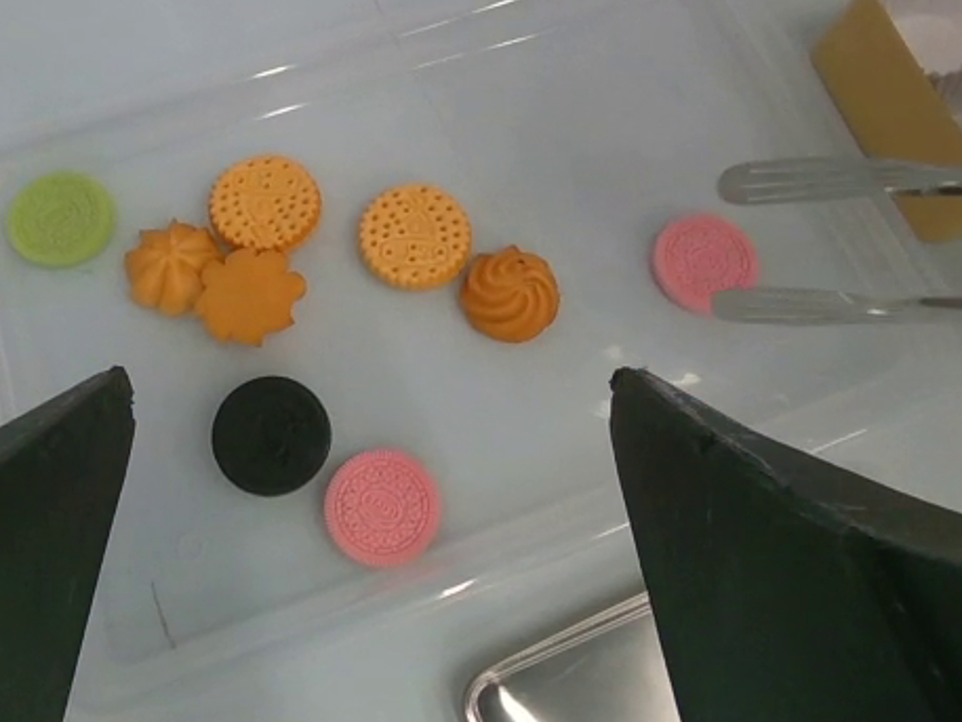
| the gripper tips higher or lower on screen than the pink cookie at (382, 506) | higher |
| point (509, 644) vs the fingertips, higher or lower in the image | lower |
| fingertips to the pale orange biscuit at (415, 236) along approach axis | 16 cm |
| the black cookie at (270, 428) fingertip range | 17 cm |
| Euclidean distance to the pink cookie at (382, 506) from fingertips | 17 cm |
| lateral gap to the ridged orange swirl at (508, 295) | right by 6 cm |
